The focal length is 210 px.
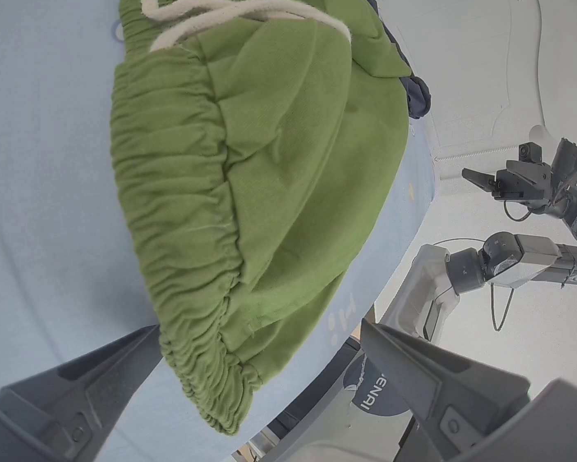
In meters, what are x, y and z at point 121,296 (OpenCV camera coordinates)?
(-0.072, 0.030, 0.075)

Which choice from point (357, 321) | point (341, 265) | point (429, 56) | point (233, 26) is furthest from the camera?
point (429, 56)

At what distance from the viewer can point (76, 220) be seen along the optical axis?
0.062 metres

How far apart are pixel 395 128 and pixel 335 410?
29.2 cm

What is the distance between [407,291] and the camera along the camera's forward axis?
1.063ft

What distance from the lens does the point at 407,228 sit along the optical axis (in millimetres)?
368

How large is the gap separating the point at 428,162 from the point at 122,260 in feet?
2.556

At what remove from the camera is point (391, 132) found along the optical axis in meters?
0.209

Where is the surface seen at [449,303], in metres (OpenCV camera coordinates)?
(0.320, 0.144, 0.359)

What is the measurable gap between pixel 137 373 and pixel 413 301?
0.360 meters

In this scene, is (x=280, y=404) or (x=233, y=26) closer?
(x=233, y=26)

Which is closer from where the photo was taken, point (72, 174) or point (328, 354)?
point (72, 174)

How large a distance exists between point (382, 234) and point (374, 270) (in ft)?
0.171

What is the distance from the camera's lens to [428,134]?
2.188 feet

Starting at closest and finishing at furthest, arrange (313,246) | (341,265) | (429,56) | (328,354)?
(313,246), (341,265), (328,354), (429,56)

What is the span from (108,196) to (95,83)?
58 millimetres

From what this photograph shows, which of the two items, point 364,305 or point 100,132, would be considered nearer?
point 100,132

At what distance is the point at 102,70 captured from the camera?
63mm

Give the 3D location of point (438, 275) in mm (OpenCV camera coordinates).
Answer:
(287, 86, 363)

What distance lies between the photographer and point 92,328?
0.210ft

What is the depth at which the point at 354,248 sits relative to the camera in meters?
0.155

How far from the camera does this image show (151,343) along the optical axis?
73 mm

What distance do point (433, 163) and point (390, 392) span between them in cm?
76.5
